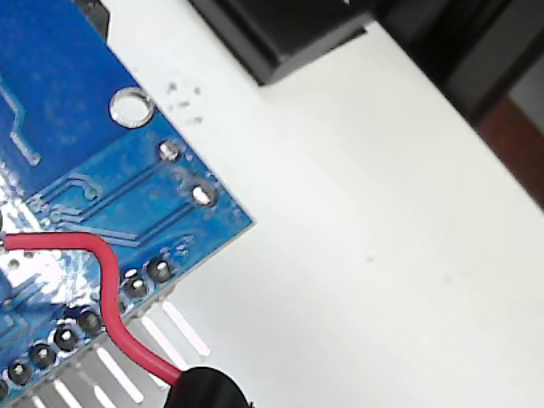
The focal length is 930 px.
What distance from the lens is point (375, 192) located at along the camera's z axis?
0.247 meters

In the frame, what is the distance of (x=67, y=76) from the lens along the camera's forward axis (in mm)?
161

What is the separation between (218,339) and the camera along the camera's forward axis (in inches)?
8.82

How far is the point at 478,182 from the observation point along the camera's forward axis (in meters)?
0.255

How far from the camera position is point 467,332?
0.779 ft

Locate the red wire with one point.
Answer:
(108,284)

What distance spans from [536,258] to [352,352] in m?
0.061

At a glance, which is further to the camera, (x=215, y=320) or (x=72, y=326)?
(x=215, y=320)

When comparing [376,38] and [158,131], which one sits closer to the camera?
[158,131]

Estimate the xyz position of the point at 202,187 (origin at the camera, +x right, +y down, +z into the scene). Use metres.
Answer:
(-0.012, -0.003, 0.158)

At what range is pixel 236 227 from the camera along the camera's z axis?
0.515 feet

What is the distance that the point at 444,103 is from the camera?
10.34 inches

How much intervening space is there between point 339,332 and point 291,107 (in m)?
0.063

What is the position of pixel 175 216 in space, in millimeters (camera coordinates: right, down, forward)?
(-16, 2, 155)

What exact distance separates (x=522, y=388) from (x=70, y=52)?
148mm

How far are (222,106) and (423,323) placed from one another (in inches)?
3.09

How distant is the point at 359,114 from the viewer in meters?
0.256

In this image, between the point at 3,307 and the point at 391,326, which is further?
the point at 391,326
